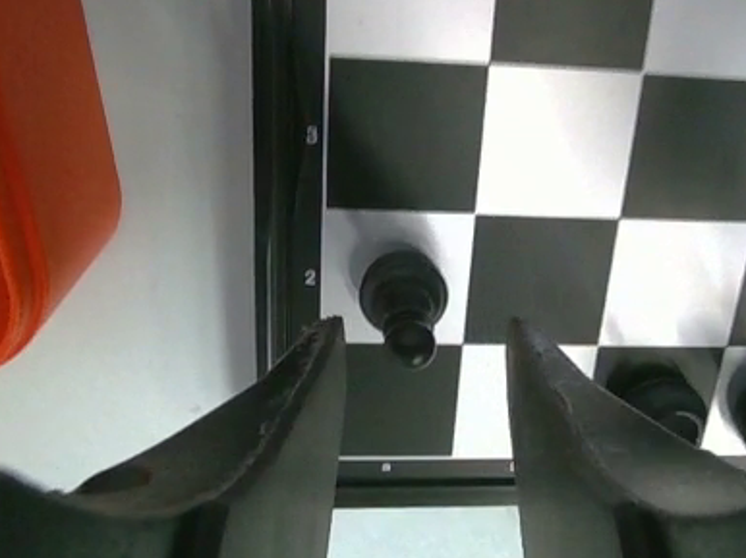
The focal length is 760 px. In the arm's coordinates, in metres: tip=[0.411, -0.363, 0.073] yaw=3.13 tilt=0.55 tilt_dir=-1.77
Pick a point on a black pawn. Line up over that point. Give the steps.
Black pawn: pixel (402, 290)
Where the gripper would land: (412, 264)
Offset right in the image ≈ -0.003 m
Offset up in the image ≈ -0.005 m
Image right, in the arm's axes = (cos(yaw), sin(yaw)) = (cos(3.13), sin(3.13)) = (-1.000, 0.012)
Image up, in the arm's axes = (-sin(yaw), cos(yaw)) = (-0.012, -1.000)
Move = offset right × image right + offset up × image up = -0.003 × (-1.000, 0.012) + (-0.005) × (-0.012, -1.000) = (0.003, 0.005) m
Goal = tip + move = (0.411, -0.363) + (0.003, 0.005) = (0.414, -0.358) m
Length of the move = √(0.003² + 0.005²) = 0.006 m
Lined up to begin with (within 0.02 m)? 0.006 < 0.02, so yes
